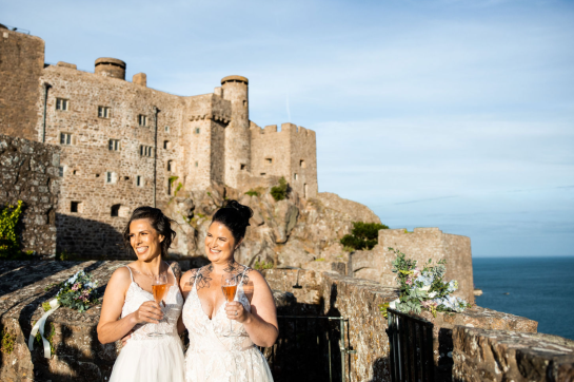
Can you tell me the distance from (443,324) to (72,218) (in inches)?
1213

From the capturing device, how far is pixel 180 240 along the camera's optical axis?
3284 centimetres

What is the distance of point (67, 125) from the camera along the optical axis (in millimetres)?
30652

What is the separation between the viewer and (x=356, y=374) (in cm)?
566

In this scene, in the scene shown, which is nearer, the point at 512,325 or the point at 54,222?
the point at 512,325

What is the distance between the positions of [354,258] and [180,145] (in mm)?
17282

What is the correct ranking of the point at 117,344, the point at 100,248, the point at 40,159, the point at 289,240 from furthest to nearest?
the point at 289,240, the point at 100,248, the point at 40,159, the point at 117,344

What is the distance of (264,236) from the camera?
35845mm

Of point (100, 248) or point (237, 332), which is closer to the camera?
point (237, 332)

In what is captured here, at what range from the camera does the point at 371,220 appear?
4131 centimetres

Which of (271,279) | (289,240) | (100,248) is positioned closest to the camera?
(271,279)

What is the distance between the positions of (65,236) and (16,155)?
24909 millimetres

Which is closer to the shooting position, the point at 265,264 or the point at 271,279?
the point at 271,279

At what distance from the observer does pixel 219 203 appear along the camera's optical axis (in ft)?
118

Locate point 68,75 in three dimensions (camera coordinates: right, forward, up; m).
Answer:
(-15.44, 30.75, 8.16)

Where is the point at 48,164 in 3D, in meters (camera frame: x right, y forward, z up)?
(-4.09, 7.44, 0.46)

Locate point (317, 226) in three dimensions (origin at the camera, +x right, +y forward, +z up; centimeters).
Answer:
(275, 3948, -319)

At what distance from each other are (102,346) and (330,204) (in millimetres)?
38551

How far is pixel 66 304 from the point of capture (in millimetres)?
4329

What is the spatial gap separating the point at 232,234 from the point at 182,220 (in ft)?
102

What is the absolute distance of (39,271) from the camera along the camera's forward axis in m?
5.66

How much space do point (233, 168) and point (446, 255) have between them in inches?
801

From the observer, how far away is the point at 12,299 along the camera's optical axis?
477cm
